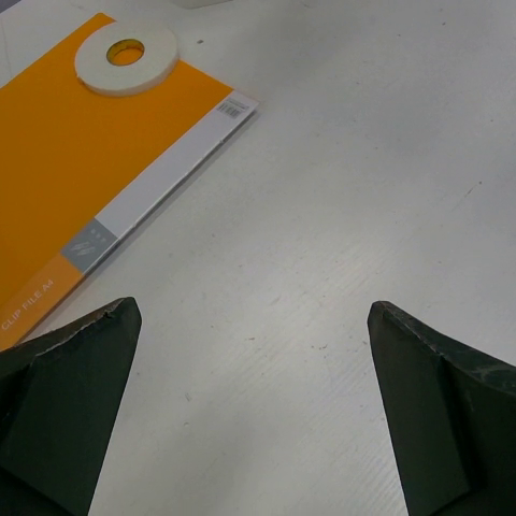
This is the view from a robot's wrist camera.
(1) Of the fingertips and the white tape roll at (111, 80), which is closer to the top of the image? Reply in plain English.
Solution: The white tape roll at (111, 80) is nearer the top of the image than the fingertips.
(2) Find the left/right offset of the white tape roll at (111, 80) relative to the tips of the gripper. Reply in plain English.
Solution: Approximately 15.8cm to the left.
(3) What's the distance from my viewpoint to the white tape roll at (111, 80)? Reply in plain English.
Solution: Around 43.3cm.
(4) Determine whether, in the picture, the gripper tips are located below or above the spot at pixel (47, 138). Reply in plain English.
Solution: In the picture, the gripper tips are below the spot at pixel (47, 138).
